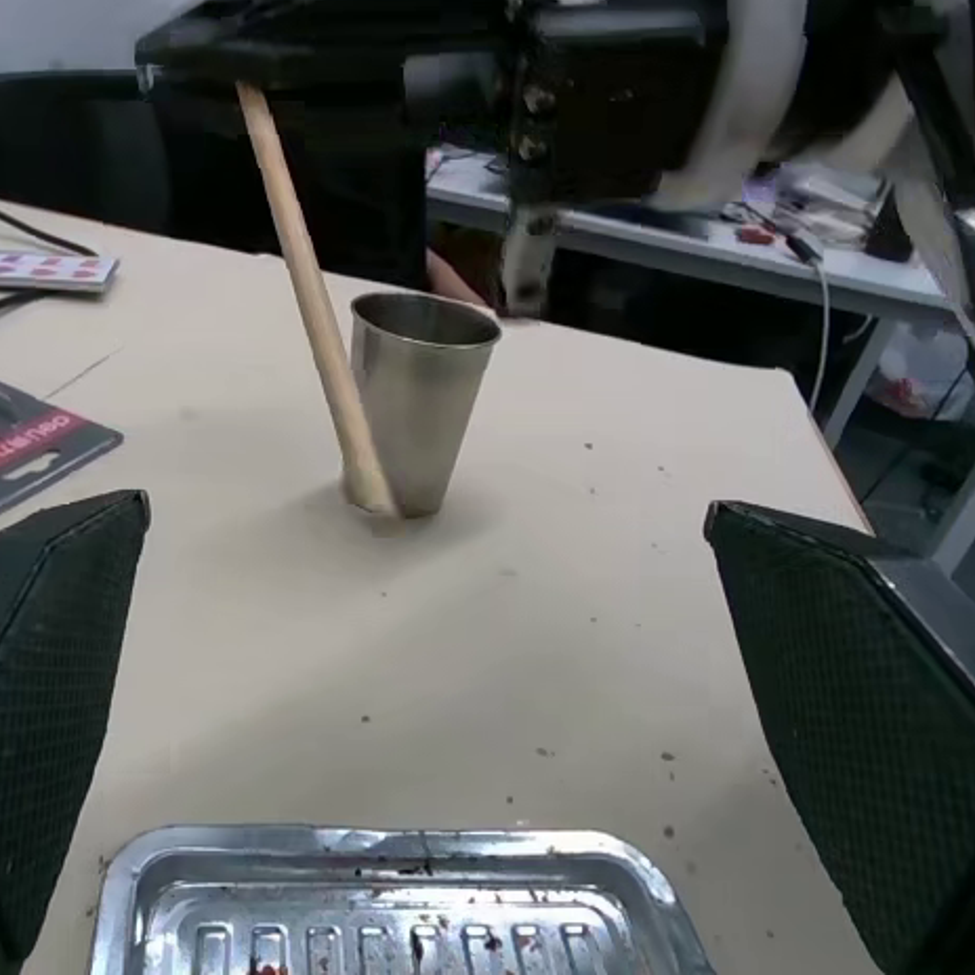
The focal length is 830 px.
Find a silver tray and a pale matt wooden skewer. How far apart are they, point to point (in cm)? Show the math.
Silver tray: at (267, 900), depth: about 19.7 cm
Pale matt wooden skewer: at (280, 202), depth: about 16.3 cm
Gap in the image plane: about 15.7 cm
Depth gap = 19.7 - 16.3 = 3.4 cm
Total distance = sqrt(gap in the image plane^2 + depth gap^2) = sqrt(15.7^2 + 3.4^2) = 16.1 cm
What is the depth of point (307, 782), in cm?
23.3
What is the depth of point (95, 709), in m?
0.08
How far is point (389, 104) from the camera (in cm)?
16.3
